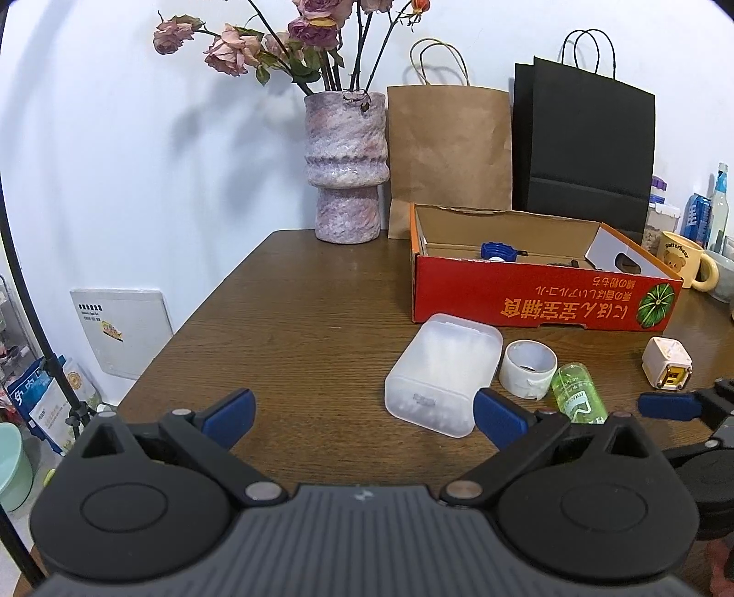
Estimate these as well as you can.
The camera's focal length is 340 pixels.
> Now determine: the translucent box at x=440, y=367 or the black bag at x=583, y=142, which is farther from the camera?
The black bag
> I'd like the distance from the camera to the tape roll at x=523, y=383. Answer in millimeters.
Approximately 230mm
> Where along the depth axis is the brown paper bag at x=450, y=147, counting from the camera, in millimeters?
Approximately 492mm
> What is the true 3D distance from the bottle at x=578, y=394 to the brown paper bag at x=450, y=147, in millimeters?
Approximately 432mm
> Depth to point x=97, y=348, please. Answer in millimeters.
Approximately 880mm
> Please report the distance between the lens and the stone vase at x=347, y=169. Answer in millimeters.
Approximately 467mm
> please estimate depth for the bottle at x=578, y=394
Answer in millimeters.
Approximately 196mm
